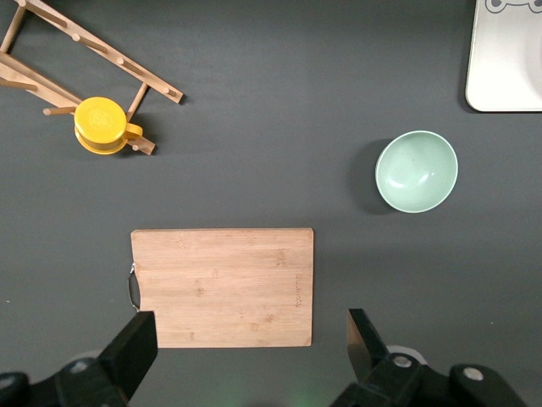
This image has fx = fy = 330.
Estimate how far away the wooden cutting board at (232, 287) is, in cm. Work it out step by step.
Real span ≈ 32.5 cm
Edges: (139, 288), (312, 287)
Span in the image = √((312 - 139)² + (288 - 287)²) = 173 px
Depth = focal length × real span / span in the image = 330 × 32.5 / 173 = 62.0 cm
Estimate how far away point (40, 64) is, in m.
0.540
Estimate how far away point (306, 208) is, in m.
0.599
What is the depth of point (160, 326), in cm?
63.3
